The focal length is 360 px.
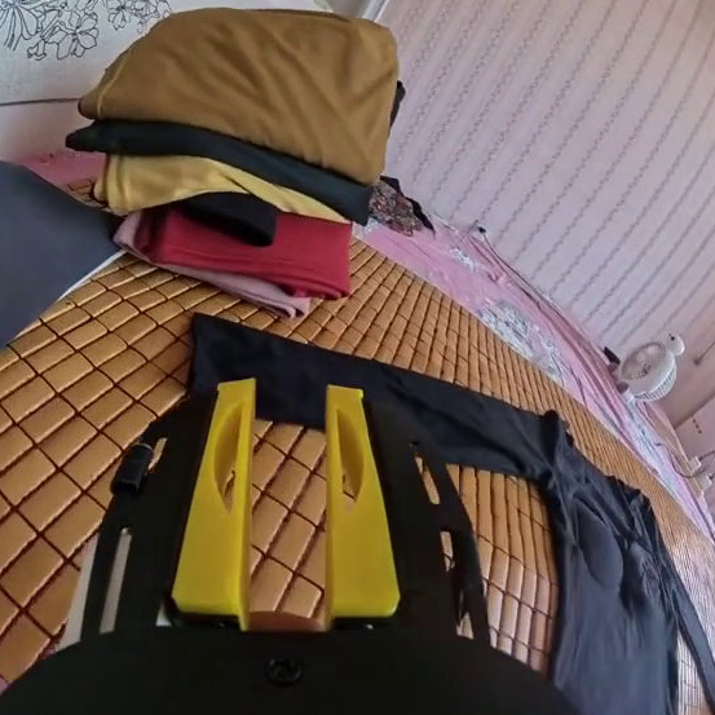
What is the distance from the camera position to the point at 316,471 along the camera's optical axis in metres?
0.340

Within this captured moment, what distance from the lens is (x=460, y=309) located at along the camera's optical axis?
0.919 m

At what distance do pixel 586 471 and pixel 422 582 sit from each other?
804 millimetres

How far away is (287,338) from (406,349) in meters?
0.229

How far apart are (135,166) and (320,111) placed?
224mm

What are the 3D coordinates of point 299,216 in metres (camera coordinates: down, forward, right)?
(-0.188, 0.460, -0.073)

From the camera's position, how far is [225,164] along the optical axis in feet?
1.133

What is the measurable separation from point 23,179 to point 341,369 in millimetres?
508

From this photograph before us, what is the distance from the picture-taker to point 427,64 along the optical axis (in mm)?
1520

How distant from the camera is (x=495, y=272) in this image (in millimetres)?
1588

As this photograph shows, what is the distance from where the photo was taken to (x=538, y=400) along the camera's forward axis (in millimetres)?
798

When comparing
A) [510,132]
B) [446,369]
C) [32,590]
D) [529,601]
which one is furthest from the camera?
[510,132]

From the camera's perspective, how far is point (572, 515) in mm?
515

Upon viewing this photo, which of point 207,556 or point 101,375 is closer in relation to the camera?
point 207,556

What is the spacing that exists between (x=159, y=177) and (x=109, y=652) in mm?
401

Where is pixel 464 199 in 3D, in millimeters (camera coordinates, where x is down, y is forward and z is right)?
(-870, 1902, 613)

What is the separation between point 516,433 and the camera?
1.941 feet

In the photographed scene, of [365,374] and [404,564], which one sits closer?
[404,564]

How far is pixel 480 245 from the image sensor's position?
6.099 feet

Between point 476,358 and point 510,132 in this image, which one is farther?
point 510,132

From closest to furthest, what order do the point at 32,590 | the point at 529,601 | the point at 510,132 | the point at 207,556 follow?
1. the point at 207,556
2. the point at 32,590
3. the point at 529,601
4. the point at 510,132

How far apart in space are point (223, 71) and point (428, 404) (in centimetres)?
49.7

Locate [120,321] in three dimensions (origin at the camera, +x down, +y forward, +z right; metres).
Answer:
(-0.044, 0.343, -0.257)
